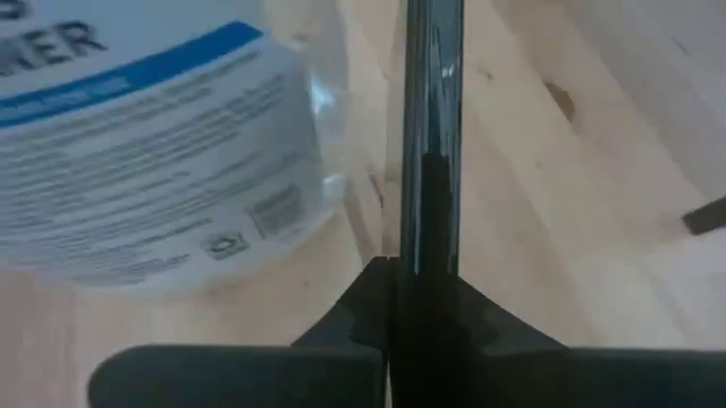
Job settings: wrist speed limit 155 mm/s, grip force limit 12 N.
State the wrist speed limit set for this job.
155 mm/s
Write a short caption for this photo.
Gripper above a wooden surface
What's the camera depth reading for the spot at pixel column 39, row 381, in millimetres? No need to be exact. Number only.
138
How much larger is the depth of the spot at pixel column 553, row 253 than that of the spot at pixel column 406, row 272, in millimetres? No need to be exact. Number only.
105
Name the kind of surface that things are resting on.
Light-coloured wood
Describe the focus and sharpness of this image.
The image is soft and blurry, leaving the small printed text unreadable.
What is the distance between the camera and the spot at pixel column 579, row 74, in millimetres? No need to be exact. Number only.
213
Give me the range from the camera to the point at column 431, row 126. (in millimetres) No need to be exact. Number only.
62
